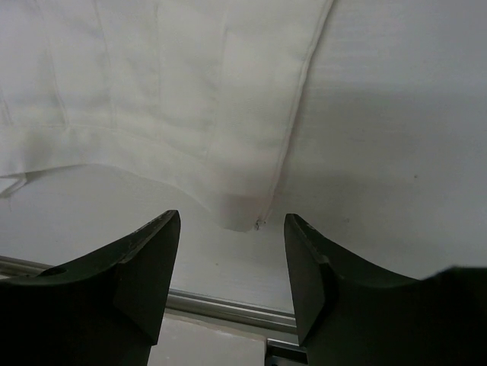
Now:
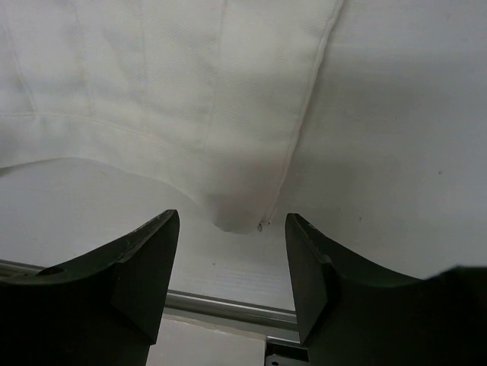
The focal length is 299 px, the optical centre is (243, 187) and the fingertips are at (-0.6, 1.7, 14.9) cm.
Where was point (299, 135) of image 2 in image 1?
[289, 143]
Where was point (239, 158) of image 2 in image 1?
[237, 163]
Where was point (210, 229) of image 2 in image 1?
[212, 229]
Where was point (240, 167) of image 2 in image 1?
[238, 171]
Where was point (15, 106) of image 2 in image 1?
[50, 118]
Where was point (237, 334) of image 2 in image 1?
[239, 335]
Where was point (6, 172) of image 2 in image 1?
[38, 176]
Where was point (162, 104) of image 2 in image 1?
[172, 116]
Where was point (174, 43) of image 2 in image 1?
[184, 66]
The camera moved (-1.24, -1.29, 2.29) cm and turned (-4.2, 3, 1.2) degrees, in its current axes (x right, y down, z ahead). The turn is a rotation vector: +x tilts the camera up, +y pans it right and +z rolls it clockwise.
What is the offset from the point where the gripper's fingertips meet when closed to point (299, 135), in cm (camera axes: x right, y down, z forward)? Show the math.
Match in image 1: (289, 143)
Lens distortion: small
Corrected for the turn = (289, 143) rotated by (4.2, -3, -1.2) degrees = (272, 120)
Disparity in x = 272 − 299 = -27 px
Pixels from centre = 272 − 243 = 29 px
Depth = (focal length × move right − pixels from centre × move ahead) / disparity = (299 × (-1.24) − 29 × 2.29) / (-27) = (-370.76 − 66.41) / (-27) = -437.17 / (-27) = 16.2 cm
Right of the camera = (x − centre x) × depth / focal length = (299 − 243) × 16.2 / 299 = 3.0 cm
Down from the camera = (y − centre y) × depth / focal length = (135 − 187) × 16.2 / 299 = -2.8 cm
Offset = (right, down, depth) − fingertips = (3.0, -2.8, 16.2) − (-0.6, 1.7, 14.9) = (3.6, -4.5, 1.3) cm
Between the fingers? no
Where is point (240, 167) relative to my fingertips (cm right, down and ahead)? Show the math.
Match in image 1: (238, 171)
Lens distortion: small
Corrected for the turn = (238, 171) rotated by (4.2, -3, -1.2) degrees = (222, 149)
Disparity in x = 222 − 240 = -18 px
Pixels from centre = 222 − 243 = -21 px
Depth = (focal length × move right − pixels from centre × move ahead) / disparity = (299 × (-1.24) − (-21) × 2.29) / (-18) = (-370.76 − (-48.09)) / (-18) = -322.67 / (-18) = 17.9 cm
Right of the camera = (x − centre x) × depth / focal length = (240 − 243) × 17.9 / 299 = -0.2 cm
Down from the camera = (y − centre y) × depth / focal length = (167 − 187) × 17.9 / 299 = -1.2 cm
Offset = (right, down, depth) − fingertips = (-0.2, -1.2, 17.9) − (-0.6, 1.7, 14.9) = (0.4, -2.9, 3.0) cm
Between the fingers? no
